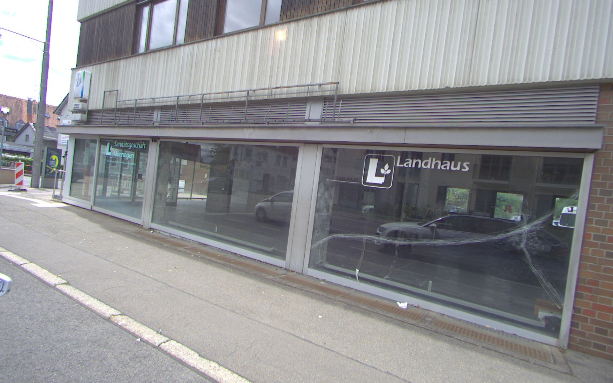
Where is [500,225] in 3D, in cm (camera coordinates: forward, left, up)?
(1321, -809, -104)

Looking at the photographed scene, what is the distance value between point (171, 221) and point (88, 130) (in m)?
3.81

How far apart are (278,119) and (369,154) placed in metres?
2.04

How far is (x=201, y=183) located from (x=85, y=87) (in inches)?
705

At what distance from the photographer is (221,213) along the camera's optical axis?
13.0 meters

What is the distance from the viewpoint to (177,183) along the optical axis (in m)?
13.6

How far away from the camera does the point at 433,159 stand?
447 centimetres

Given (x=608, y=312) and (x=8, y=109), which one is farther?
(x=8, y=109)

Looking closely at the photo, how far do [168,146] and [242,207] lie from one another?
913 cm

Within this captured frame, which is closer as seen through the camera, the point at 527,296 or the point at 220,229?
the point at 527,296

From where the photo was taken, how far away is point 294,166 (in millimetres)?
12395

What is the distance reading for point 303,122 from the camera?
551cm

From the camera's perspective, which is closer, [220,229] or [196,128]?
[196,128]

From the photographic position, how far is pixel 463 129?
4.04 metres

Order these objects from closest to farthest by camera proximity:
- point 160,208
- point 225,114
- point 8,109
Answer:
point 225,114 → point 160,208 → point 8,109

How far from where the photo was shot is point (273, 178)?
12.7 metres

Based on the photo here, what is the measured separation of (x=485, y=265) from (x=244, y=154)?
30.7 ft

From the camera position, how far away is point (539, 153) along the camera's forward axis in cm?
388

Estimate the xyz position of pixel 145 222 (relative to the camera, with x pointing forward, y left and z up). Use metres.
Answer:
(8.36, 4.32, -0.57)

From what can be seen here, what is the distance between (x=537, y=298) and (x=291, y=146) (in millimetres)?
5160

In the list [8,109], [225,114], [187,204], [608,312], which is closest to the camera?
[608,312]

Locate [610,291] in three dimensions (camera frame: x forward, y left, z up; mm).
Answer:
(3507, -3366, -985)

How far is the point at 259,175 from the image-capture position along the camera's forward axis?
12.8m
